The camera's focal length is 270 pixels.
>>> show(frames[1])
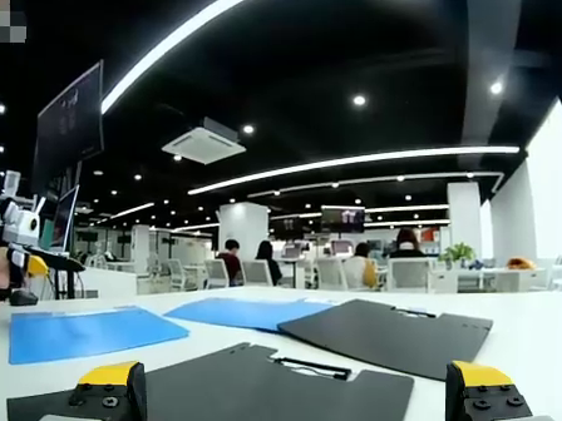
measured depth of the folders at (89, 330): 0.35 metres
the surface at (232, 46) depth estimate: 2.40 metres
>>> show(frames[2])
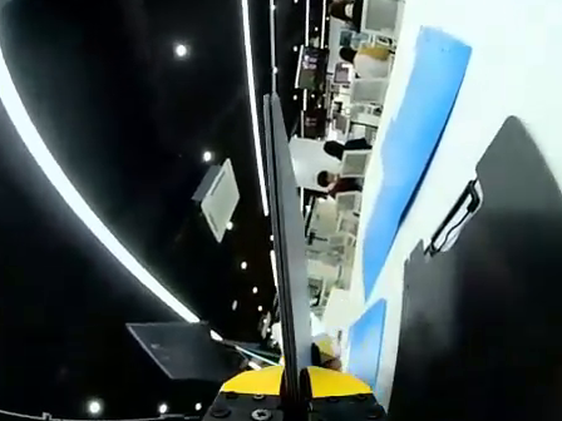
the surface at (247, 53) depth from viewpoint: 4.12 metres
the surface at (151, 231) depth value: 3.04 metres
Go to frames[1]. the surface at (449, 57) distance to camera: 2.17 metres
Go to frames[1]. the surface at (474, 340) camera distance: 0.29 metres
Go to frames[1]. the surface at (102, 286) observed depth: 2.00 metres
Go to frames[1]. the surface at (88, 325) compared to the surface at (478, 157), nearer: the surface at (88, 325)
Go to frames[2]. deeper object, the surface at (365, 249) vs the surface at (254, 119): the surface at (254, 119)
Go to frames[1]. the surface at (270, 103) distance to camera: 3.46 metres
